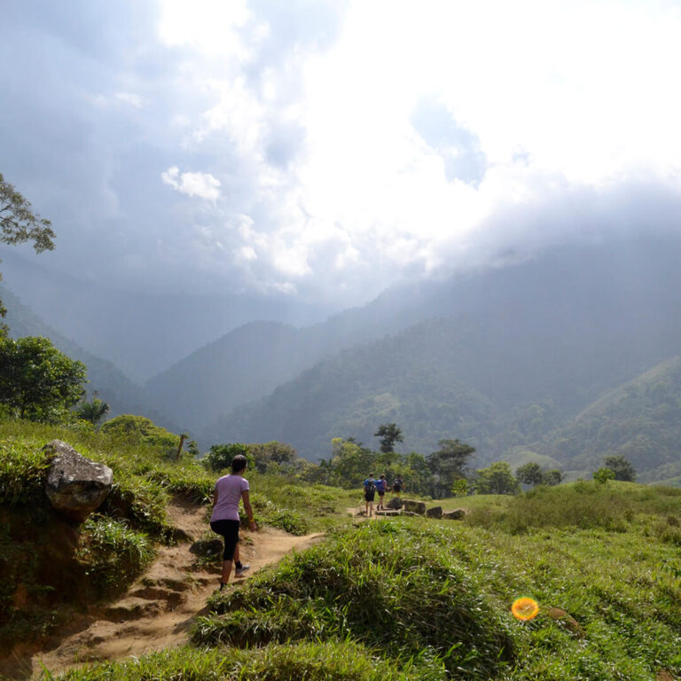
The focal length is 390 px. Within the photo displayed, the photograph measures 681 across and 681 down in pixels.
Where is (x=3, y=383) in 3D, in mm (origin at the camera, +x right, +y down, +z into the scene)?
(-20769, 2654, 23984)

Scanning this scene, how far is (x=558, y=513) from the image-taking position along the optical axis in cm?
1597

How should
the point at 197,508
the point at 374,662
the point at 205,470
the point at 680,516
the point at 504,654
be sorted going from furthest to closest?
the point at 680,516
the point at 205,470
the point at 197,508
the point at 504,654
the point at 374,662

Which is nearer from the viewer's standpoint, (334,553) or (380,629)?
(380,629)

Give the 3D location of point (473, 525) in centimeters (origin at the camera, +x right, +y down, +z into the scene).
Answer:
(516, 720, 1513)

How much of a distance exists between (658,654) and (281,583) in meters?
6.29

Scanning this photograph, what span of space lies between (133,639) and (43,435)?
612 centimetres

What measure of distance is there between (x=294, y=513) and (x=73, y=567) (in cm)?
607

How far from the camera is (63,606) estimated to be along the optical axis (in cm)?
526

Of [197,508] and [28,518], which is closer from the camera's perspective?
[28,518]

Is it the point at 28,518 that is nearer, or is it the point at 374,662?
the point at 374,662

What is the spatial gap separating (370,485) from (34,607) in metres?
12.9

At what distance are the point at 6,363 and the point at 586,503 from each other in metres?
33.2

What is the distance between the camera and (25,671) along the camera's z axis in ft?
13.9

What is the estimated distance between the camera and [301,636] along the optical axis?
457 cm

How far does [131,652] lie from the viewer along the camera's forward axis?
474cm

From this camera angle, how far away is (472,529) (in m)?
11.5

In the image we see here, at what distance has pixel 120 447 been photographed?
1074 cm

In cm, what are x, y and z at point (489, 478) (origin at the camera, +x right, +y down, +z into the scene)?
(2876, 2670, 7525)

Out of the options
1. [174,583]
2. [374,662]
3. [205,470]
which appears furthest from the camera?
[205,470]

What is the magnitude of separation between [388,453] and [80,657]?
67.0 metres

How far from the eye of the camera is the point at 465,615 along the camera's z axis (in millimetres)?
5207

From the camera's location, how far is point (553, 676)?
16.0 ft
